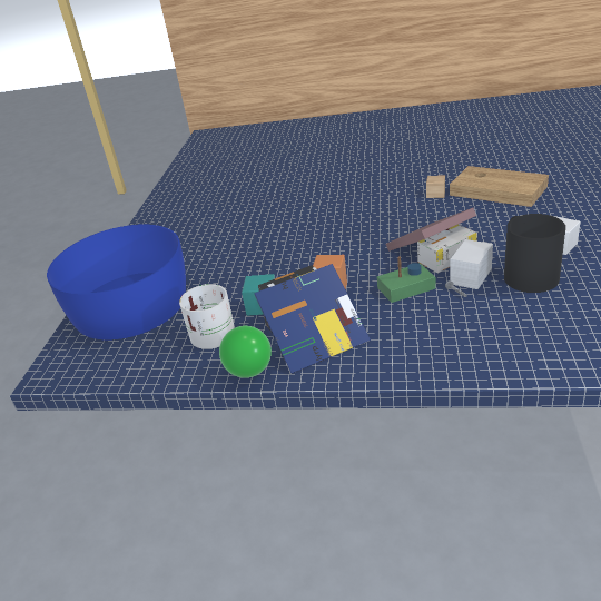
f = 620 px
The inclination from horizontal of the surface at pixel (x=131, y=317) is 81°.
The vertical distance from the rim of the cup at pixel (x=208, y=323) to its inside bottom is 62 millimetres.
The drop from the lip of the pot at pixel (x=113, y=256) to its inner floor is 86 millimetres.
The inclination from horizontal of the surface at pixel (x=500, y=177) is 0°.
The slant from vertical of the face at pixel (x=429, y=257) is 0°.
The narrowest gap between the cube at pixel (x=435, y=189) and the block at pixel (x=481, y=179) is 9 millimetres.
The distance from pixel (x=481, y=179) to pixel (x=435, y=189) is 81 millimetres.
